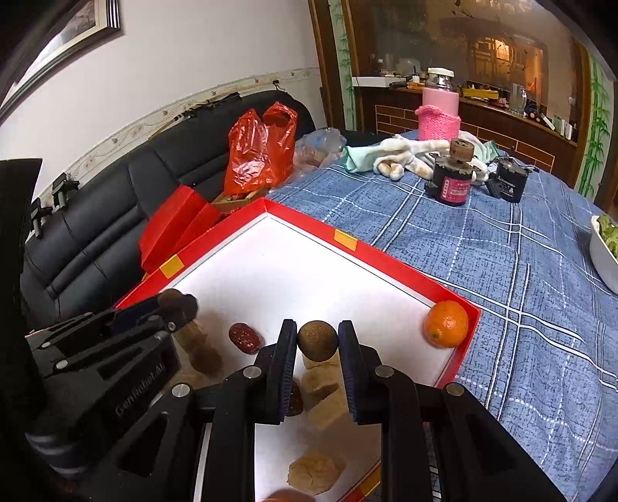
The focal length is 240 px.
Q1. Please determine whether the similar brown fruit located at x=317, y=340 is closer to the camera than the red date located at x=243, y=337. Return a boolean.
A1. True

Q2. Please tell me whether point x=230, y=318 or the small black box located at x=509, y=183 is farther from the camera.
A2. small black box located at x=509, y=183

Q3. How far into the scene is the black jar located at x=452, y=181, counting from the camera in cm?
A3. 25.7

Q4. How far apart are the small black box located at x=509, y=183 and the black jar located at x=452, y=181 in real space, point to point in cm?
A4. 12.8

Q5. Let me know the depth of point x=411, y=390. Use cm.
A5. 6.4

Q6. Q: distance between point x=414, y=106 and point x=230, y=318 in cm?
A6. 121.5

Q7. Seen from the camera, which is farther off, point x=409, y=350 or point x=414, y=106?
A7. point x=414, y=106

